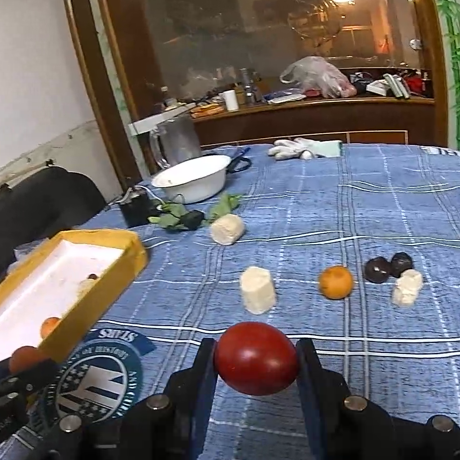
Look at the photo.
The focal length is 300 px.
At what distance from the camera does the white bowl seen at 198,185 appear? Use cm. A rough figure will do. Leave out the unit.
48
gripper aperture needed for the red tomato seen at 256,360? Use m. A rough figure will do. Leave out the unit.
0.03
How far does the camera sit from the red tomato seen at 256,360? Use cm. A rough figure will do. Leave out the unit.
10
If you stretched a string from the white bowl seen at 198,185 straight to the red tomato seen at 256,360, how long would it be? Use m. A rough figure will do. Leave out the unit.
0.43
